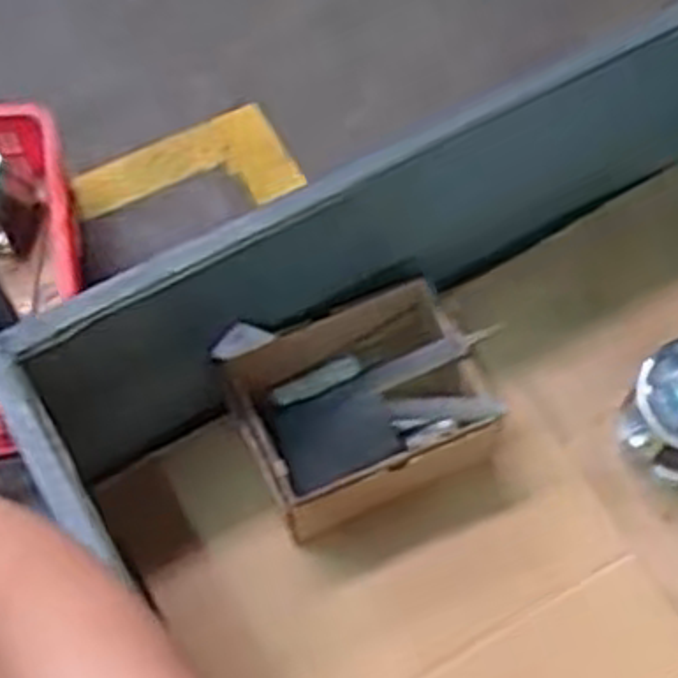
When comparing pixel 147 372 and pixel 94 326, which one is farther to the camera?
pixel 147 372

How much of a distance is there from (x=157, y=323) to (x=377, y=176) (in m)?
0.203

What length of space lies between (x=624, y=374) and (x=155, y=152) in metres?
0.842

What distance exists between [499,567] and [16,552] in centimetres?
68.3

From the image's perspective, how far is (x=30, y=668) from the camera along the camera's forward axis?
0.338 meters

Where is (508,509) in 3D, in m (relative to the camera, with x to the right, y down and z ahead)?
(0.150, 0.151, 1.000)

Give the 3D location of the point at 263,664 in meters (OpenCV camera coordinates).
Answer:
(-0.063, 0.270, 0.937)

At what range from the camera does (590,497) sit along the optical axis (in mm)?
1007

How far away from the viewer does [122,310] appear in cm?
83.9

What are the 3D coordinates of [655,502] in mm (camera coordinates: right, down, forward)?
(286, 147, 1013)

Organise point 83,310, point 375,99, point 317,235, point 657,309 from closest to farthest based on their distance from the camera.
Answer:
point 83,310, point 317,235, point 657,309, point 375,99

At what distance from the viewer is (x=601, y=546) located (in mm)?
988

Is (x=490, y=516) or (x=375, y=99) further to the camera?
(x=375, y=99)

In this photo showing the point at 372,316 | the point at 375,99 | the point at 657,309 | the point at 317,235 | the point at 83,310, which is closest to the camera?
the point at 83,310

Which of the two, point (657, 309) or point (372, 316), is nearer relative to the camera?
point (372, 316)

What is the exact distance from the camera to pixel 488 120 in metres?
0.930

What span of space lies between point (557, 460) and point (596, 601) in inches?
5.15

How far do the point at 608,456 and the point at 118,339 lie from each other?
451 millimetres

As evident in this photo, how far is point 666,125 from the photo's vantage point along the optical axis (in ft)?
3.535

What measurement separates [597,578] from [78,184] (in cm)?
96.8

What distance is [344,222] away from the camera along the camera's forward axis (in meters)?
0.922

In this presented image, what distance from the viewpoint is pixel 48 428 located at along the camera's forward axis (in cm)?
79.1

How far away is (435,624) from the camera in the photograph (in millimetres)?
962
